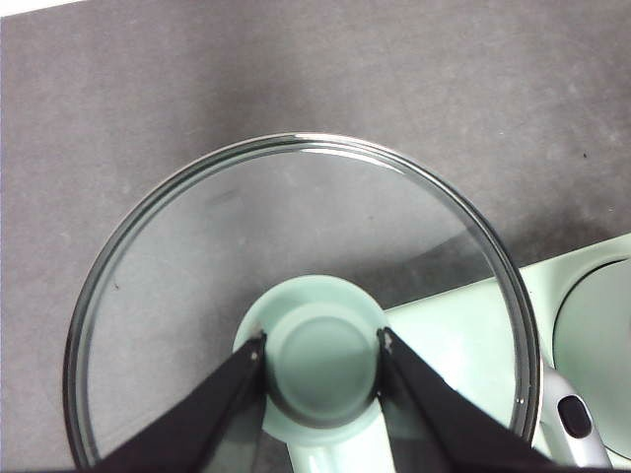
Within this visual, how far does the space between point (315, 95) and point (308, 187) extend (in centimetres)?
9.6

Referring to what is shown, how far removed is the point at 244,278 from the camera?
393 mm

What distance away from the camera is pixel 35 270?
15.08 inches

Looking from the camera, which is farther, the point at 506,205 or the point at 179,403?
the point at 506,205

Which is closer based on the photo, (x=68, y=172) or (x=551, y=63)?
(x=68, y=172)

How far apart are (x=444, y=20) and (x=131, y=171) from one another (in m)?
0.35

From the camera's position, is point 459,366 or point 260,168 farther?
point 260,168

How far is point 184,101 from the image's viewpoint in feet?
1.41

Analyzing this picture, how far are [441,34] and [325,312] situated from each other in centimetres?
43.8

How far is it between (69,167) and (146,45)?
14.0cm

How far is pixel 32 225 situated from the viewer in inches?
15.41

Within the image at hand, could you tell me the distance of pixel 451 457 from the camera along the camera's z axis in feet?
0.23

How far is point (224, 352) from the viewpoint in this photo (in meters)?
0.38

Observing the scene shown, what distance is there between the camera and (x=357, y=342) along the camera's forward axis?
109 millimetres

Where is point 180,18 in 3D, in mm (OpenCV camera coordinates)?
(-141, -218, 448)

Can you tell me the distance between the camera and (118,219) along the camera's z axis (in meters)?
0.40

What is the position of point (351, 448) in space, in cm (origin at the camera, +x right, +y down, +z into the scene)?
(1.8, 13.6, 28.9)
